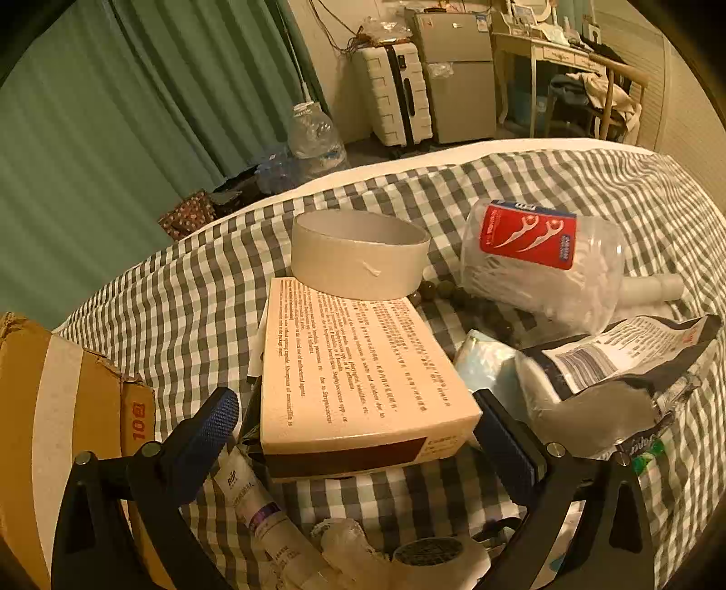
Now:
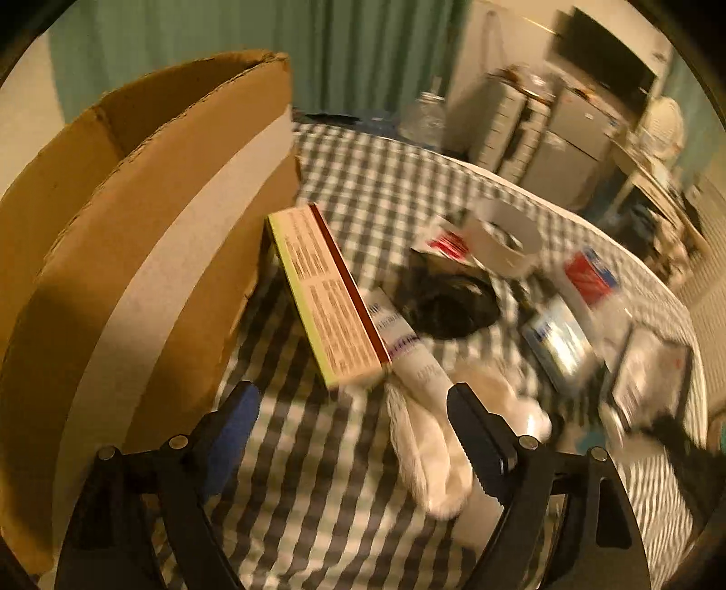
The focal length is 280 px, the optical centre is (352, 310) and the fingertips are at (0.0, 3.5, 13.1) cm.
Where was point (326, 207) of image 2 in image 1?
[168, 368]
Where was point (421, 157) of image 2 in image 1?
[224, 237]
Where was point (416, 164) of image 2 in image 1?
[225, 251]
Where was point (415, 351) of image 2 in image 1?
[270, 532]
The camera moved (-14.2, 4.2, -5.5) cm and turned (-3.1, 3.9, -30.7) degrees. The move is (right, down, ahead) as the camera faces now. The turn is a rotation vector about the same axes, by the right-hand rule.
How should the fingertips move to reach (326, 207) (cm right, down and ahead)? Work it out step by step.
Match in image 1: (168, 368)
Lens distortion: too large to triangulate
Depth ≈ 23.8 cm
Right of the camera ≈ -2.3 cm
Down from the camera ≈ -9.2 cm
Offset = (right, down, depth) - fingertips = (-2.3, -9.2, 23.8) - (0.0, 3.5, 13.1) = (-2.3, -12.7, 10.7) cm
Between the fingers? no
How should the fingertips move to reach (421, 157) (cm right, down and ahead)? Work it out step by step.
Match in image 1: (224, 237)
Lens distortion: too large to triangulate
Depth ≈ 25.8 cm
Right of the camera ≈ 7.3 cm
Down from the camera ≈ -16.2 cm
Offset = (right, down, depth) - fingertips = (7.3, -16.2, 25.8) - (0.0, 3.5, 13.1) = (7.3, -19.7, 12.7) cm
Between the fingers? no
